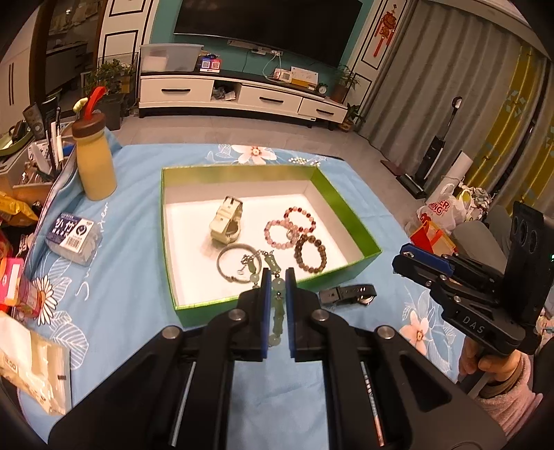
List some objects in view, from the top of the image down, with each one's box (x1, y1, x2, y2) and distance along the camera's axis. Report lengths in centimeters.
green cardboard box: [161, 165, 381, 327], 32.4 cm
cream wristwatch: [209, 196, 242, 244], 25.3 cm
pink bead bracelet: [264, 220, 299, 249], 34.7 cm
brown bead bracelet: [294, 234, 327, 273], 34.3 cm
black wristwatch: [319, 284, 377, 306], 27.0 cm

